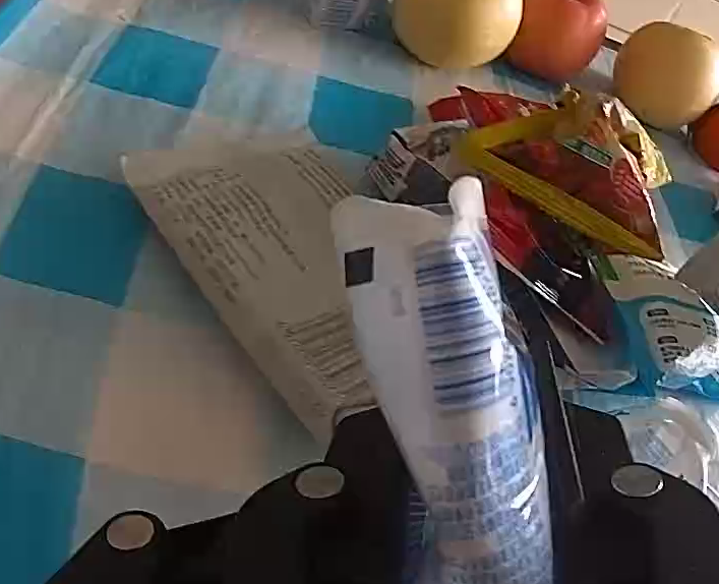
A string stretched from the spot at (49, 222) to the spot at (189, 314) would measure 7 cm.
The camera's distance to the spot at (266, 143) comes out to 27 cm.
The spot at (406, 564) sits 7 cm from the camera.
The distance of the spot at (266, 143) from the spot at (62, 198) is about 10 cm.
